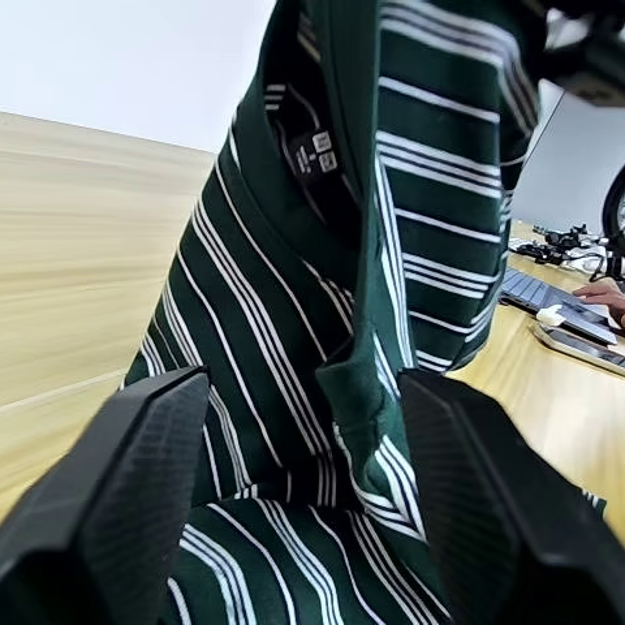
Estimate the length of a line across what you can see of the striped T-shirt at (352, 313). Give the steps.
Actual size: about 13.2 cm
Edges: (166, 280), (486, 337)
Apparent size = sqrt((486 - 166)^2 + (337 - 280)^2) = 325 px
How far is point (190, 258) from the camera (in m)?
0.16
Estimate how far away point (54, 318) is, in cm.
25.2
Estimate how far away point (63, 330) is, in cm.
24.5
